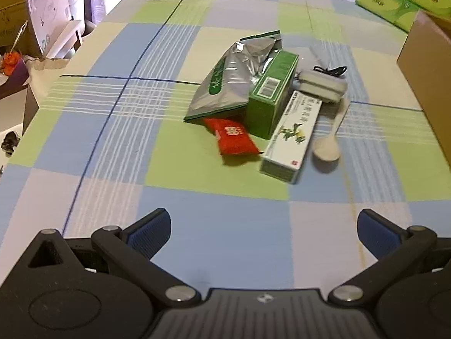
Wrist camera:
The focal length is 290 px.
> If the image were flipped so that up becomes down, which side of the grey-white block at x=323, y=84 would the silver foil pouch be on, left or right?
left
> Which side of the silver foil pouch, right or left, should a spoon go if it must sit between the silver foil pouch and the grey-white block at x=323, y=84 in the picture?
right
